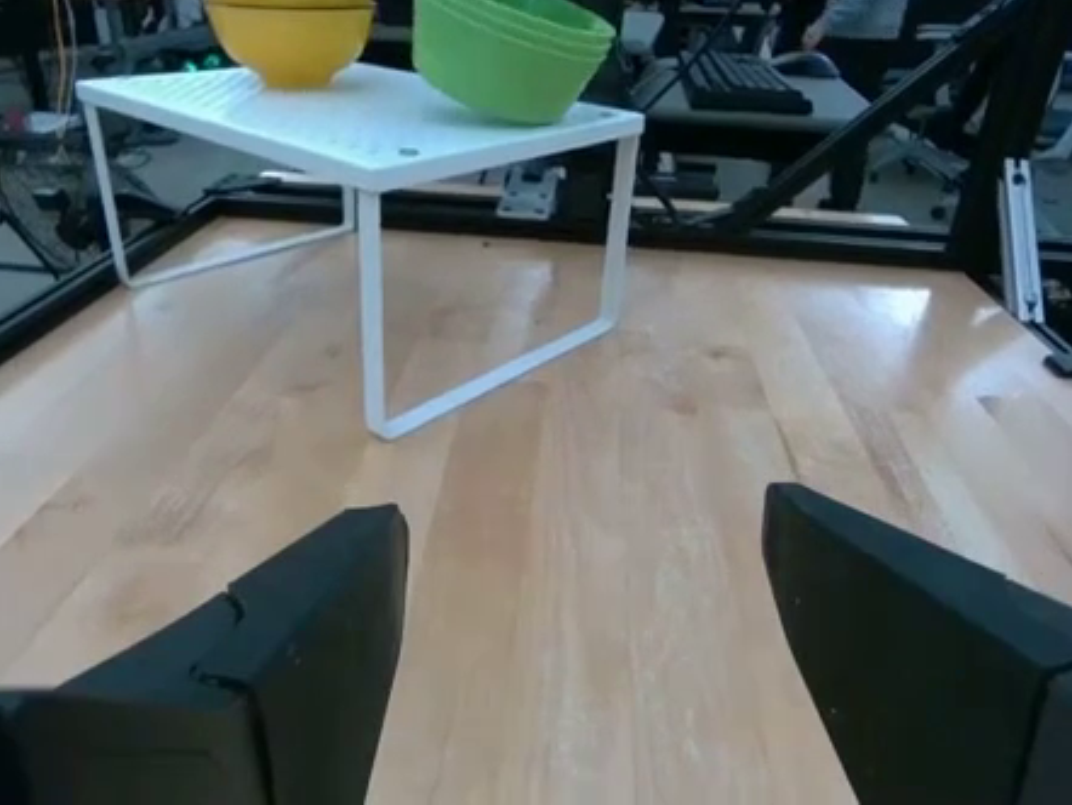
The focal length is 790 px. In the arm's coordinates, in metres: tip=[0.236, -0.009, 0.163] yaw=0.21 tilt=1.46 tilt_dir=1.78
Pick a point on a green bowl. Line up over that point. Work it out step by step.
Green bowl: at (505, 49)
Going straight down, the gripper lands: below the picture
Offset right in the picture ≈ -0.014 m
Offset up in the picture ≈ 0.374 m
Picture right, in the arm's axes = (cos(yaw), sin(yaw)) = (cos(0.21), sin(0.21)) = (0.978, 0.208)
Picture up, in the arm's axes = (-sin(yaw), cos(yaw)) = (-0.208, 0.978)
Move = offset right × picture right + offset up × picture up = -0.014 × (0.978, 0.208) + 0.374 × (-0.208, 0.978) = (-0.091, 0.363) m
Target = tip + move = (0.236, -0.009) + (-0.091, 0.363) = (0.145, 0.354) m
Length of the move = √((-0.091)² + 0.363²) = 0.374 m
Lined up before moving (within 0.02 m)? 0.374 ≥ 0.02, so no
